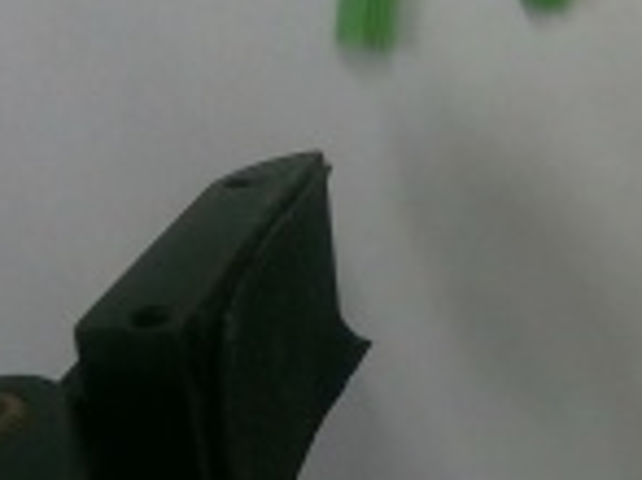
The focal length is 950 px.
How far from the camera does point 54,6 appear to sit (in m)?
0.127

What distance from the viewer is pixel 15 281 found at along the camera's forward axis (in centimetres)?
13.3

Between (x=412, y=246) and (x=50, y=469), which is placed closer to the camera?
(x=50, y=469)

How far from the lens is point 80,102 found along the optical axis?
12.8 cm

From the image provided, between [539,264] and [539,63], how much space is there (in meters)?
0.026

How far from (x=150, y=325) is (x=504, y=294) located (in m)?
0.059

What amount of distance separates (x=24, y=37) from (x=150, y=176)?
0.022m

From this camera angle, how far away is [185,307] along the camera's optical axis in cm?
7.4

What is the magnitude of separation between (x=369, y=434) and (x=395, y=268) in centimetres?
2.3

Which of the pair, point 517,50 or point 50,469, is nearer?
point 50,469

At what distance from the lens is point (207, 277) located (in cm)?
7.8

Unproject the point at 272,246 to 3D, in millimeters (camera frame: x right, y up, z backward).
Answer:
(-4, -1, -87)

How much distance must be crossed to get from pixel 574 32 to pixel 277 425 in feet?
0.202

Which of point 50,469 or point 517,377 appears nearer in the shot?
point 50,469

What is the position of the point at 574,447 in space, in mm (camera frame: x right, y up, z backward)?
(34, -28, -123)

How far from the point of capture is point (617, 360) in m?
0.120

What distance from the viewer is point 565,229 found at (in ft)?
0.390

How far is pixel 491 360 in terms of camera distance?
12.4 centimetres

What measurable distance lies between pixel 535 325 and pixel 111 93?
6.0cm

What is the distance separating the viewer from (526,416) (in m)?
0.124

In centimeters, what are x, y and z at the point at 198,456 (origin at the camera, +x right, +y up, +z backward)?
(-0.8, -1.6, -7.3)
